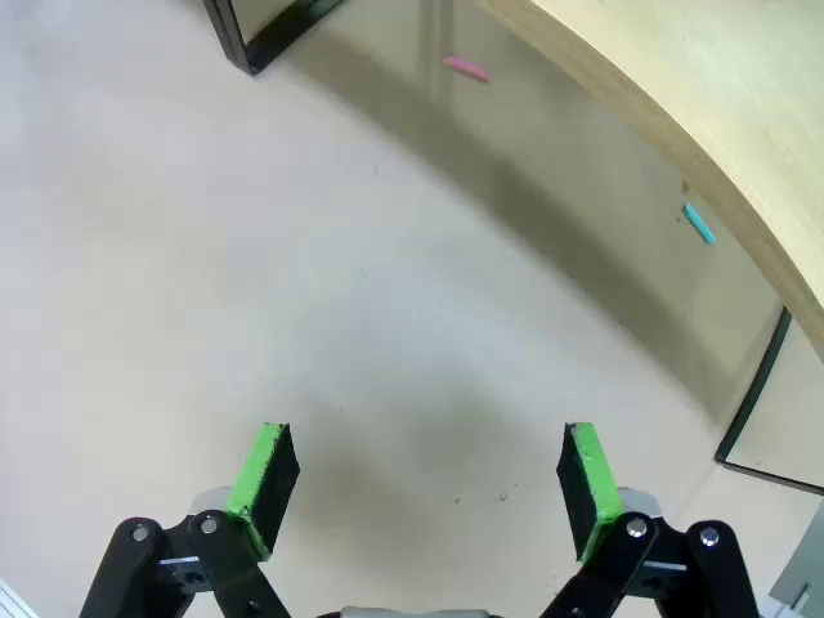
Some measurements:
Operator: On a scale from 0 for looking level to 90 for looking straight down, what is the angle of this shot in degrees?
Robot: 83
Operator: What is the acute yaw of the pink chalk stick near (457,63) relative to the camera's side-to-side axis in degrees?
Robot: 27
